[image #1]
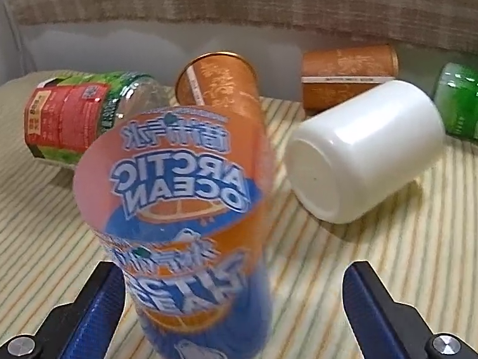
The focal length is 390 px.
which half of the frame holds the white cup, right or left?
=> Right
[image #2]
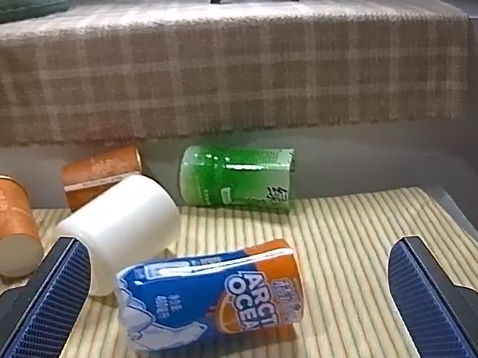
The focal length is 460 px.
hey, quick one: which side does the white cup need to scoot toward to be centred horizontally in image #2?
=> Right
